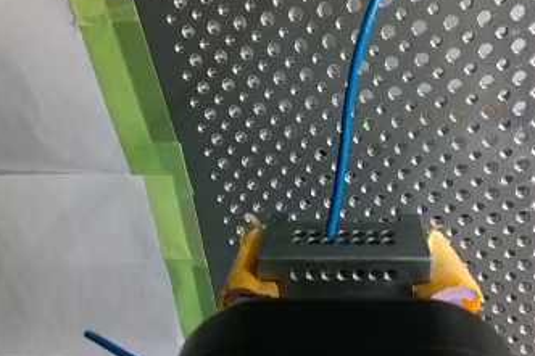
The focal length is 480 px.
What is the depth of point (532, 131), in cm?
32.5
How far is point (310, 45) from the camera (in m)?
0.33
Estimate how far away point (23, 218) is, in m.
0.46
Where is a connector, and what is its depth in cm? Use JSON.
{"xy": [344, 245], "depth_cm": 11.8}
